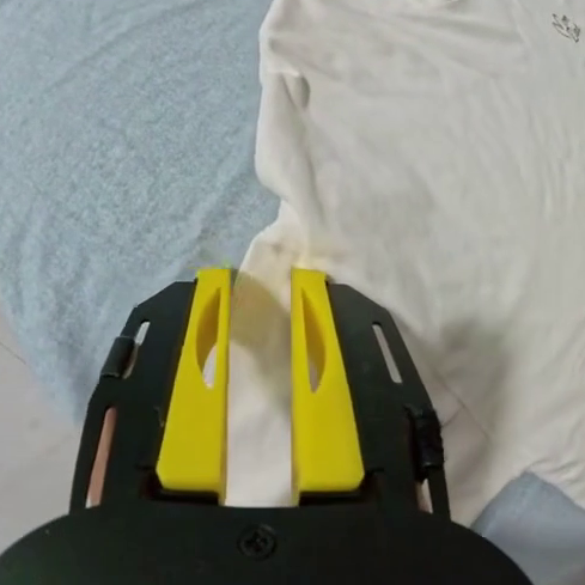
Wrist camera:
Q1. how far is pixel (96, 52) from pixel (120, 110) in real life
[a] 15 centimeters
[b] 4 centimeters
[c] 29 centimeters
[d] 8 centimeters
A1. d

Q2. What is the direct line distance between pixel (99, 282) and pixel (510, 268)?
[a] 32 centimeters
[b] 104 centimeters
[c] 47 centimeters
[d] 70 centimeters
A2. a

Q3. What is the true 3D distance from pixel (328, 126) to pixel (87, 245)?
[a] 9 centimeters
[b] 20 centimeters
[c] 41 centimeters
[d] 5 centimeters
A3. b

